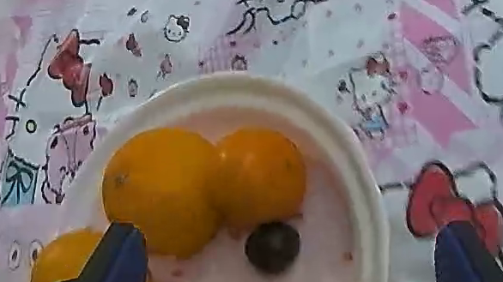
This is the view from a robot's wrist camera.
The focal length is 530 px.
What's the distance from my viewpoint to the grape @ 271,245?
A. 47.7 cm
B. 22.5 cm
B. 22.5 cm
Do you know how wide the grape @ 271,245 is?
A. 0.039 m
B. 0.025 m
B. 0.025 m
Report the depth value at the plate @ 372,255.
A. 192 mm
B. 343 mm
A. 192 mm
